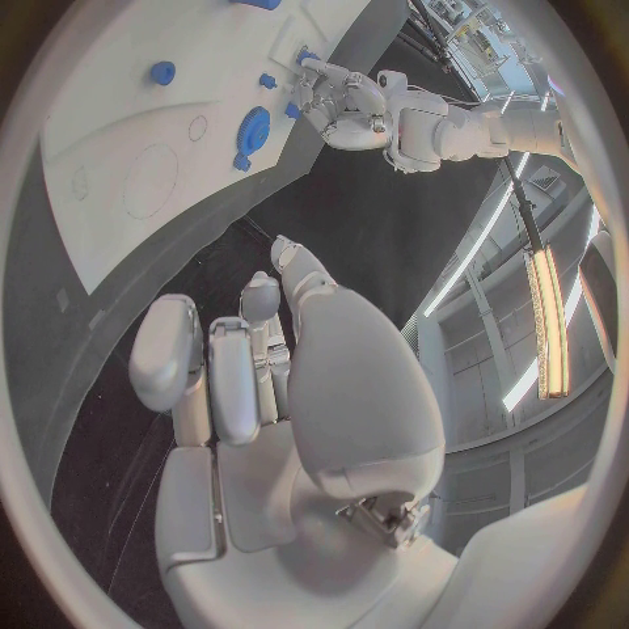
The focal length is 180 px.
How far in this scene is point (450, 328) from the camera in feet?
7.96

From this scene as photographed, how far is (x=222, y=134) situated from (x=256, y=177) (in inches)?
6.92

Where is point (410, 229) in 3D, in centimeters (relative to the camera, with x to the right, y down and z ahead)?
(63.3, -41.5, 93.7)

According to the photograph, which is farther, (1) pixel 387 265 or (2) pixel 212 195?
(1) pixel 387 265

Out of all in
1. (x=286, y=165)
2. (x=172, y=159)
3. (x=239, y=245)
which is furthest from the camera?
(x=239, y=245)

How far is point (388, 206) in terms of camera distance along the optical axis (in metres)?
0.87

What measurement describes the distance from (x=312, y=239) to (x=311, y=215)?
111mm

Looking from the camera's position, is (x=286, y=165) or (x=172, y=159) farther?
(x=286, y=165)

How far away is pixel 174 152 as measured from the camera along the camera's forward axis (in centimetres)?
11.0

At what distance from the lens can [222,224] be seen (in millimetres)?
308

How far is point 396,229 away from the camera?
3.095ft

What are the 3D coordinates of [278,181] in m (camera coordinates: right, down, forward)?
(-0.085, -0.303, 0.448)

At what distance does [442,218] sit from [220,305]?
1.33 m

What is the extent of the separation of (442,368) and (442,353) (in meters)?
0.26

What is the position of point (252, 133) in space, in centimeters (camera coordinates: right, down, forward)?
(-7.3, -19.0, 17.8)

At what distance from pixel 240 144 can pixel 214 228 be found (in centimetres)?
14.3

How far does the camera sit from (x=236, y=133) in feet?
0.55

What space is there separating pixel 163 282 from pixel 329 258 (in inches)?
36.65

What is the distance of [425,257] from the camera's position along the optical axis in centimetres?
103.2

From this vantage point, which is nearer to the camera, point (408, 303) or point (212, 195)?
point (212, 195)

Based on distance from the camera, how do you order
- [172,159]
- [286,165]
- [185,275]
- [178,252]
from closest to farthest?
[172,159] < [178,252] < [286,165] < [185,275]

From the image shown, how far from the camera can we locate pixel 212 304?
70.7 cm

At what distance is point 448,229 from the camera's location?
0.92m
